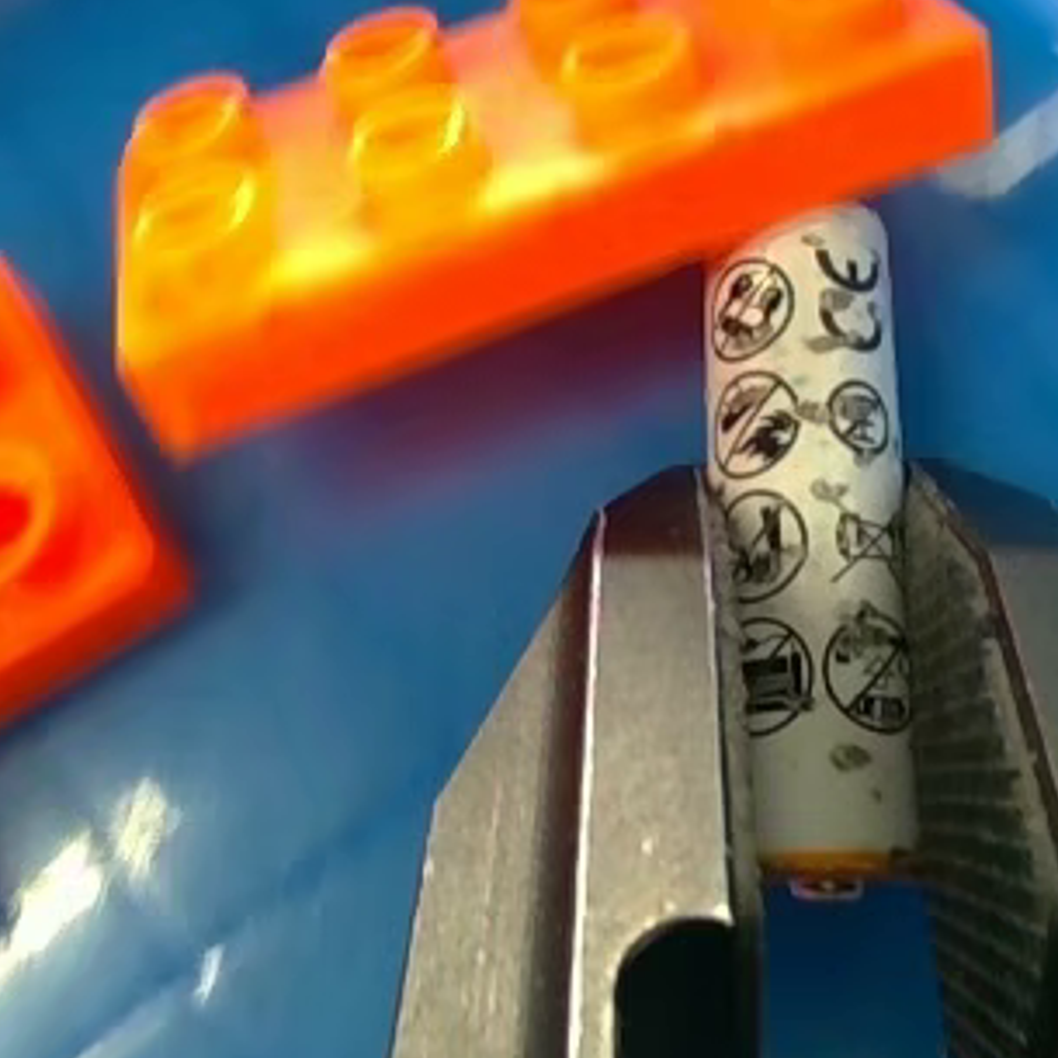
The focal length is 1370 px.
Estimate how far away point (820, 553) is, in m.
0.089
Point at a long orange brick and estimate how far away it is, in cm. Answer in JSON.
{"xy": [539, 206], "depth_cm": 9.8}
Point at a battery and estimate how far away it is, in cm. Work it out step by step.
Pixel: (809, 515)
Endpoints: (788, 224), (834, 892)
Apparent span = √((834 - 788)² + (892 - 224)²) = 670 px
Physical span ≈ 4.5 cm
Distance from the camera = focal length · physical span / apparent span = 1370 · 4.5 / 670 = 9.2 cm
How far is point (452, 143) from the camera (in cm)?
9.8
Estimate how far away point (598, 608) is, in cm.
7.7
